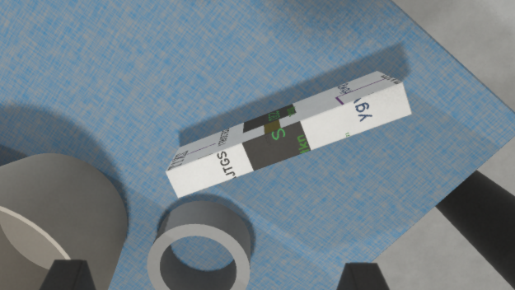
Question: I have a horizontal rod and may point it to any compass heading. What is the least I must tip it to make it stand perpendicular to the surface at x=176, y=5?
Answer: 90 degrees

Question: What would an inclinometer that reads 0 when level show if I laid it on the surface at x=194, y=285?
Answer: 90 degrees

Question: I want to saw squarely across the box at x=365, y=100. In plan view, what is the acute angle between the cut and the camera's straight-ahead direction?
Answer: 21 degrees

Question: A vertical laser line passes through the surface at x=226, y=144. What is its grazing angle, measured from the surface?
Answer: 1 degree

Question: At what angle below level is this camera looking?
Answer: 72 degrees

